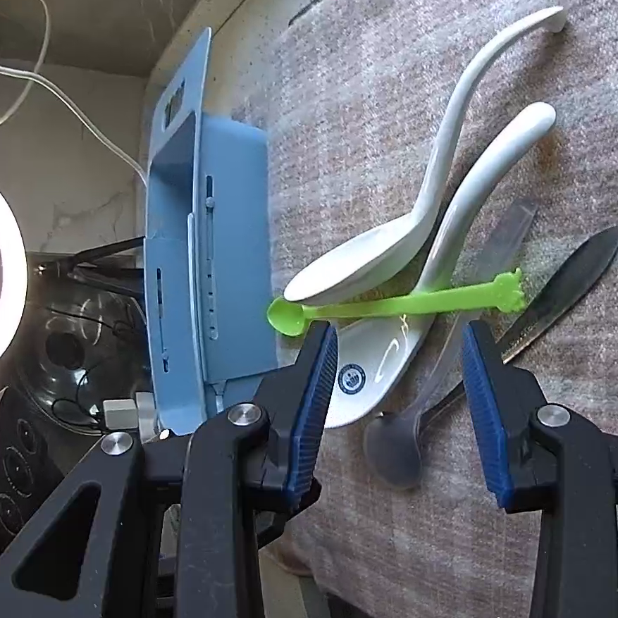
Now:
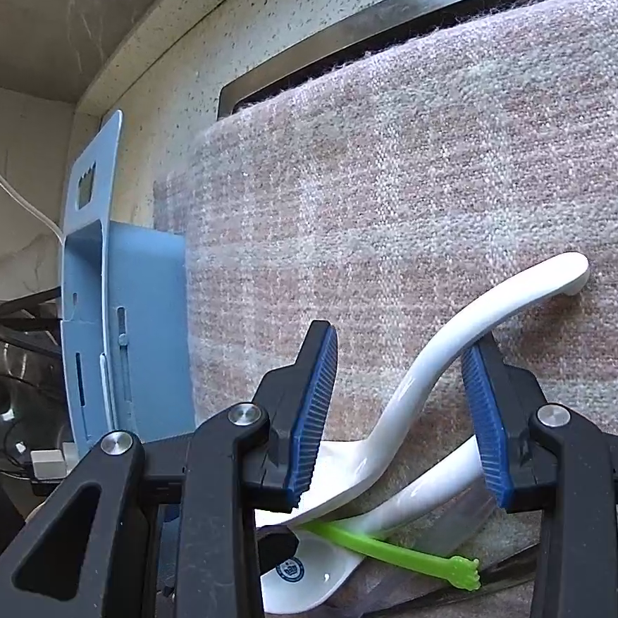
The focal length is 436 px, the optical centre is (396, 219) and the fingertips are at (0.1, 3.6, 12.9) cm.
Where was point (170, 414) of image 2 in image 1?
[248, 276]
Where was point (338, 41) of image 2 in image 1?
out of view
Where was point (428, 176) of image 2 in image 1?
out of view
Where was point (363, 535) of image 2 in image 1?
[420, 290]
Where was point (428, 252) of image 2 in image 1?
[457, 42]
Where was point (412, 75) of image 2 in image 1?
out of view
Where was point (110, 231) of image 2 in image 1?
[202, 118]
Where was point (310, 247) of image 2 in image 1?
[372, 73]
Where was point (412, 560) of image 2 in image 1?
[464, 296]
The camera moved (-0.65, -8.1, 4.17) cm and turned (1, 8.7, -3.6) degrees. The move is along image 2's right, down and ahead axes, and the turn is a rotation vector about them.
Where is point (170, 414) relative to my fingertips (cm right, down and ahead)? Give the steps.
Same point in image 1: (248, 276)
Lens distortion: too large to triangulate
Estimated depth ≈ 21.5 cm
Right of the camera ≈ -13.5 cm
Down from the camera ≈ 11.6 cm
From the fingertips = (right, down, depth) − fingertips = (-13.5, 11.6, 21.5) − (0.1, 3.6, 12.9) = (-13.6, 8.0, 8.6) cm
Between the fingers? no
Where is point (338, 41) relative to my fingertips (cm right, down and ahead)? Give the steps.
Same point in image 1: out of view, so can't triangulate
Estimated depth ≈ 22.3 cm
Right of the camera ≈ -3.2 cm
Down from the camera ≈ -9.7 cm
From the fingertips = (right, down, depth) − fingertips = (-3.2, -9.7, 22.3) − (0.1, 3.6, 12.9) = (-3.3, -13.3, 9.4) cm
Between the fingers? no
